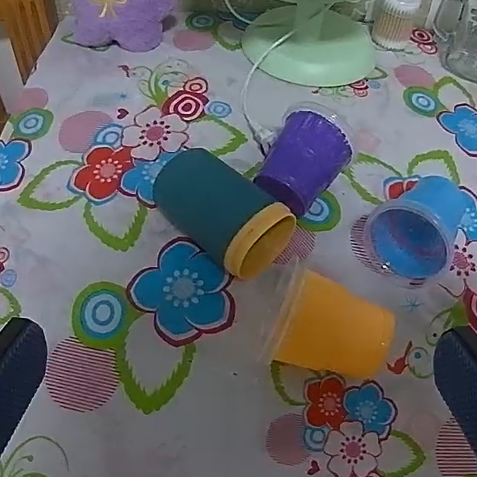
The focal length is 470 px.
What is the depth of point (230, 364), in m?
0.319
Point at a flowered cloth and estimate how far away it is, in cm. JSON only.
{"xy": [157, 456], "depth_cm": 27.2}
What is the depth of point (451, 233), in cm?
32.3
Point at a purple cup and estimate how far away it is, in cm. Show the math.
Position in the image: (306, 152)
Edges: (275, 138), (332, 182)
Span in pixels = √((332 - 275)² + (182 - 138)²) = 72 px
Actual span ≈ 6.1 cm
Depth = focal length × actual span / span in pixels = 470 × 6.1 / 72 = 39.8 cm
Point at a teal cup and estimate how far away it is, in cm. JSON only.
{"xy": [214, 209], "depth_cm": 34.8}
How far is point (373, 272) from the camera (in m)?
0.372
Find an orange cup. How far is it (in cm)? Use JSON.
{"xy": [332, 331], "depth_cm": 27.9}
